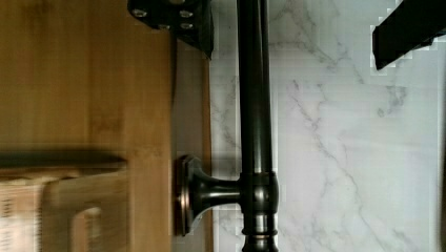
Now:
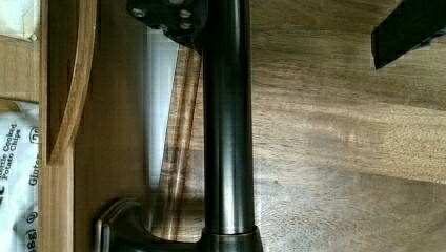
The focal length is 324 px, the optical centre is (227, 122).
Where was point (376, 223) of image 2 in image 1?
out of view
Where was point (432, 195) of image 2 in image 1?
out of view
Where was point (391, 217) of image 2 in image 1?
out of view
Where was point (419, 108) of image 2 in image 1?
out of view
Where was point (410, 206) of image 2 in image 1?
out of view
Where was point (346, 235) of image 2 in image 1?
out of view
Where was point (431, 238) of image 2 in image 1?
out of view
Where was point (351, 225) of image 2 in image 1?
out of view
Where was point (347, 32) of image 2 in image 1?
out of view
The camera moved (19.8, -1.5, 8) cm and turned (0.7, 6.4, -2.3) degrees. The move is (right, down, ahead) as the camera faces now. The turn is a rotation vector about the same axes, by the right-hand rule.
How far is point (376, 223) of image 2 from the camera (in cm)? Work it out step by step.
In image 1: out of view, so can't triangulate
Estimated depth: about 20.2 cm
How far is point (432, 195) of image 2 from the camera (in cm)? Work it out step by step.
In image 1: out of view, so can't triangulate
Estimated depth: about 20.2 cm
